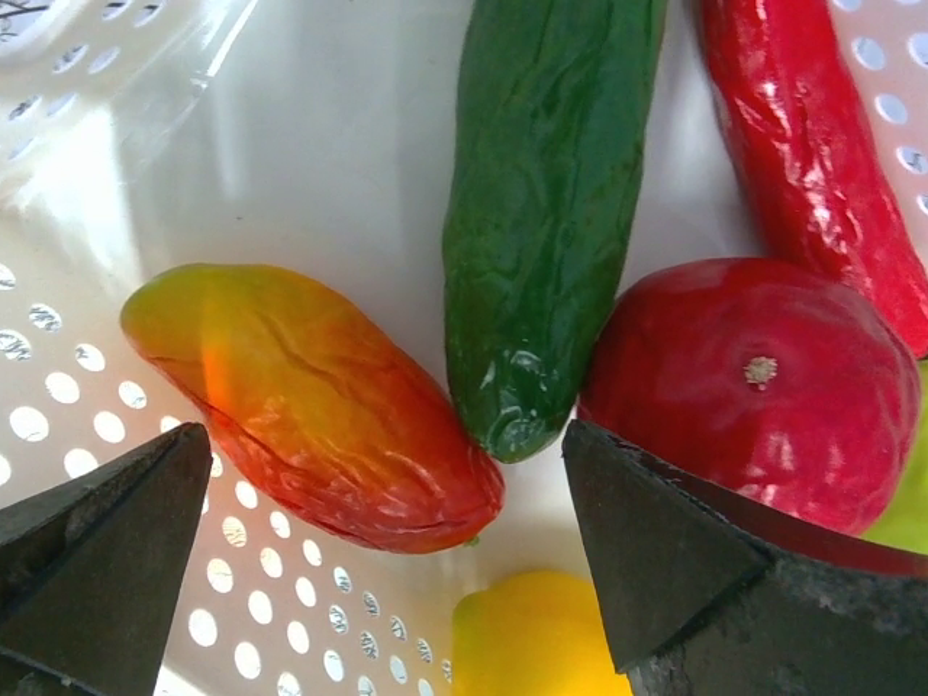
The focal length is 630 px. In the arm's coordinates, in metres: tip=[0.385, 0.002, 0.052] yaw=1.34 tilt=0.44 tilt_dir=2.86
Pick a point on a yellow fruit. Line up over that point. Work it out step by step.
Yellow fruit: pixel (529, 651)
Going straight down, the gripper lands at: (385, 432)
Gap right in the image ≈ 0.042 m
Gap up in the image ≈ -0.083 m
Image right, in the arm's axes = (cos(yaw), sin(yaw)) = (cos(1.34), sin(1.34)) = (0.229, 0.973)
Image up, in the arm's axes = (-sin(yaw), cos(yaw)) = (-0.973, 0.229)
Move = gap right × image right + gap up × image up = 0.042 × (0.229, 0.973) + (-0.083) × (-0.973, 0.229) = (0.090, 0.022) m
Goal = tip + move = (0.385, 0.002) + (0.090, 0.022) = (0.475, 0.024) m
Length of the move = √(0.090² + 0.022²) = 0.093 m
Lined up to begin with (within 0.02 m)? 0.093 ≥ 0.02, so no
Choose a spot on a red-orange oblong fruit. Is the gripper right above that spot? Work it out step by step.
Red-orange oblong fruit: pixel (338, 431)
Going straight down, the gripper lands at: (385, 432)
Gap right in the image ≈ -0.011 m
Gap up in the image ≈ 0.003 m
Image right, in the arm's axes = (cos(yaw), sin(yaw)) = (cos(1.34), sin(1.34)) = (0.229, 0.973)
Image up, in the arm's axes = (-sin(yaw), cos(yaw)) = (-0.973, 0.229)
Move = gap right × image right + gap up × image up = -0.011 × (0.229, 0.973) + 0.003 × (-0.973, 0.229) = (-0.005, -0.010) m
Goal = tip + move = (0.385, 0.002) + (-0.005, -0.010) = (0.380, -0.008) m
Length of the move = √((-0.005)² + (-0.010)²) = 0.011 m
Lined up (within 0.02 m)? 0.011 < 0.02, so yes
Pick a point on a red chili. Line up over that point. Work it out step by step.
Red chili: pixel (799, 138)
Going straight down, the gripper lands at: (385, 432)
Gap right in the image ≈ 0.097 m
Gap up in the image ≈ 0.063 m
Image right, in the arm's axes = (cos(yaw), sin(yaw)) = (cos(1.34), sin(1.34)) = (0.229, 0.973)
Image up, in the arm's axes = (-sin(yaw), cos(yaw)) = (-0.973, 0.229)
Move = gap right × image right + gap up × image up = 0.097 × (0.229, 0.973) + 0.063 × (-0.973, 0.229) = (-0.039, 0.109) m
Goal = tip + move = (0.385, 0.002) + (-0.039, 0.109) = (0.346, 0.111) m
Length of the move = √((-0.039)² + 0.109²) = 0.116 m
Lined up to begin with (within 0.02 m)? 0.116 ≥ 0.02, so no
